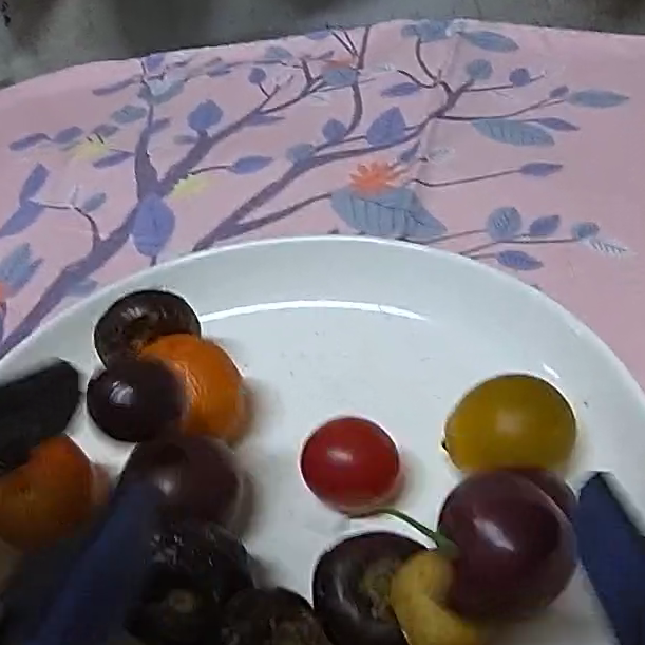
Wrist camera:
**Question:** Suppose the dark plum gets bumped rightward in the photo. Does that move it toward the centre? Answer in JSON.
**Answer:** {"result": "no"}

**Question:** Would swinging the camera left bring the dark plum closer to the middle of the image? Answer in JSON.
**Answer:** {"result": "no"}

